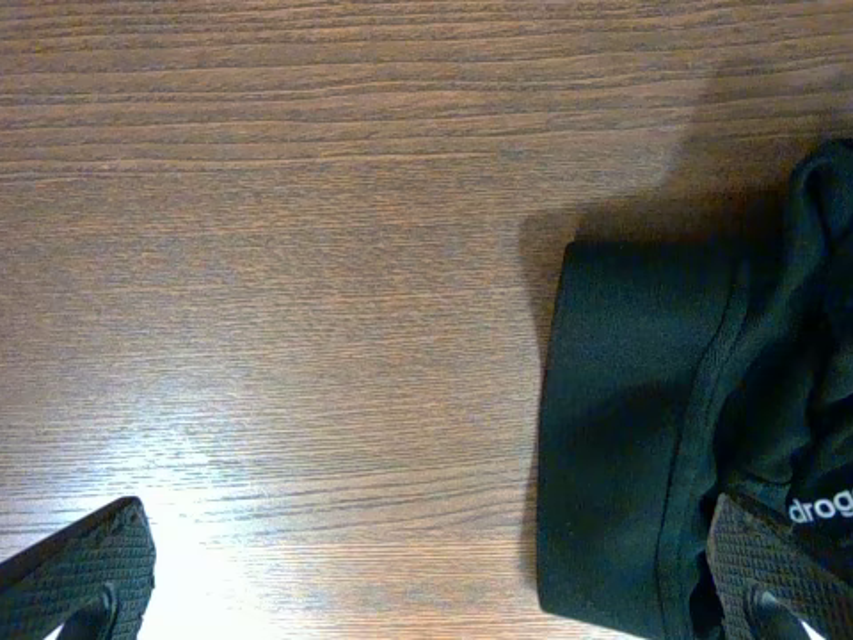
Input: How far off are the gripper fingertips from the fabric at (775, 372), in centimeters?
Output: approximately 17.9 centimeters
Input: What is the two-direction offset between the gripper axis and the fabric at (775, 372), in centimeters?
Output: right by 13.0 centimeters, down by 4.1 centimeters
